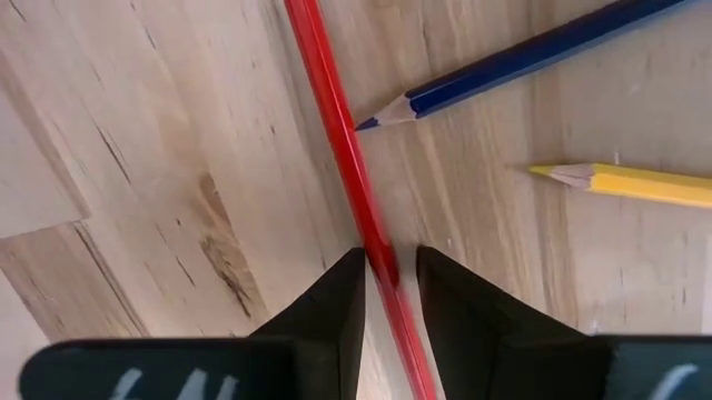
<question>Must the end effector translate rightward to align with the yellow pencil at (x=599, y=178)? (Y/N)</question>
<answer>Y</answer>
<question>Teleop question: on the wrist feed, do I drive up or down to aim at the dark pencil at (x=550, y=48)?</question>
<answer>up</answer>
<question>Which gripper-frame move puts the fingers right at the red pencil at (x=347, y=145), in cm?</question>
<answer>left: 1.5 cm, up: 3.5 cm and forward: 0.1 cm</answer>
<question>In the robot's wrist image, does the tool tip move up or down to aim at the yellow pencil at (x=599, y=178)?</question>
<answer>up</answer>
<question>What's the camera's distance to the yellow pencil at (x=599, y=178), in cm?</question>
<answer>about 9.5 cm</answer>
